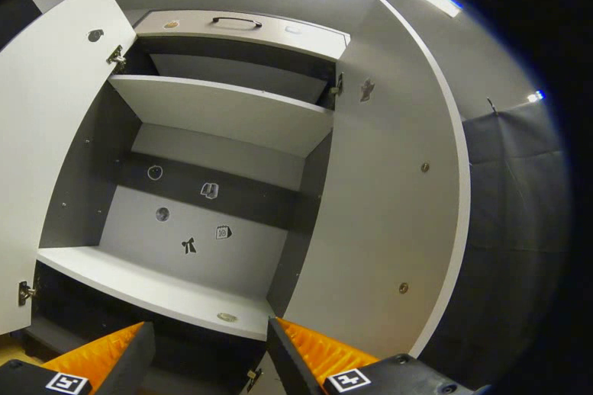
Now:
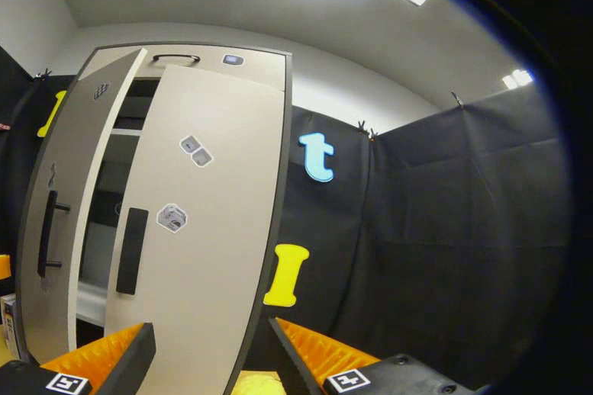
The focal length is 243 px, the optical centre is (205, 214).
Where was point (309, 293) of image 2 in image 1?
hidden
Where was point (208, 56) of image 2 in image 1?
[269, 24]
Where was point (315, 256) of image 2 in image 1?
hidden
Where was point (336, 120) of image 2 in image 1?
hidden
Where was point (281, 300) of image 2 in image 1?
hidden
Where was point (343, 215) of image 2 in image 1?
hidden
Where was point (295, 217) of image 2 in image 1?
hidden
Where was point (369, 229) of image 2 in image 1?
hidden
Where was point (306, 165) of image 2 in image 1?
hidden
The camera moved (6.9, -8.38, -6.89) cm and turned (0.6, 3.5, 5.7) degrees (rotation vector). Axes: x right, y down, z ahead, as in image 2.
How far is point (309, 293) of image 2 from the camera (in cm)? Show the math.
Match in image 1: hidden, so can't triangulate
Estimated depth ≈ 98.9 cm
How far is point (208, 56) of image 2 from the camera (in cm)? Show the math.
Match in image 1: (269, 24)
Lens distortion: too large to triangulate
Estimated depth ≈ 47.4 cm
